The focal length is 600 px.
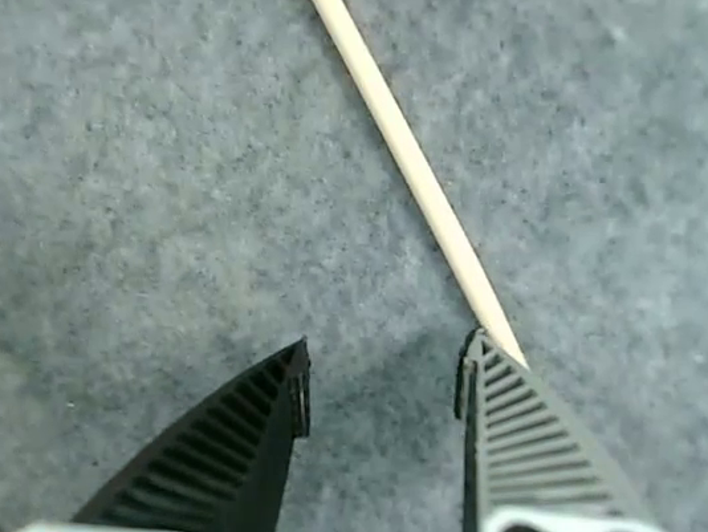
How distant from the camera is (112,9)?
146 mm

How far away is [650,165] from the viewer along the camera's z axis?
0.395 feet

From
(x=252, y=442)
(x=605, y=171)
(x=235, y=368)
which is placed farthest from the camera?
(x=235, y=368)

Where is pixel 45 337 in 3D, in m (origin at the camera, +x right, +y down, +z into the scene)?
(-0.079, 0.018, 0.153)

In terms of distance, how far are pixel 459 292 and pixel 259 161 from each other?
55 millimetres

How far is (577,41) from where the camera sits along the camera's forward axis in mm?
123

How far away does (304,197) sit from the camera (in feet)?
0.450

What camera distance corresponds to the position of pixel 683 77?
0.119m

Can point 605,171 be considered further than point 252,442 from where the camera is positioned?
Yes

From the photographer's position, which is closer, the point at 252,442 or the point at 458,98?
the point at 252,442

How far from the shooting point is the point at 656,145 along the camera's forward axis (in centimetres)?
12.0

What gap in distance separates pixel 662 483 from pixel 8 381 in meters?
0.157

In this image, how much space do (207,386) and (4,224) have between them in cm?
6.9

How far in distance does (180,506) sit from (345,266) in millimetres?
65

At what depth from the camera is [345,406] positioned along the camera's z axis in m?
0.137

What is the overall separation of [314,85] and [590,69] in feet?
0.190

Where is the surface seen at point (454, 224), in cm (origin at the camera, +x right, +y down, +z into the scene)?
(2.2, -0.9, 13.0)

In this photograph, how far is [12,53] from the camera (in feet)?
0.499

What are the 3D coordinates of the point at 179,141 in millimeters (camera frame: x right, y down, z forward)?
(-42, -30, 143)

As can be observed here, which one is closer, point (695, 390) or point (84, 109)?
point (695, 390)

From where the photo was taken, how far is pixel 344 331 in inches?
5.37

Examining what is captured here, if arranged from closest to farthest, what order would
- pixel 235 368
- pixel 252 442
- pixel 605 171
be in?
pixel 252 442 → pixel 605 171 → pixel 235 368

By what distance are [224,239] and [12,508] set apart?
0.094 metres
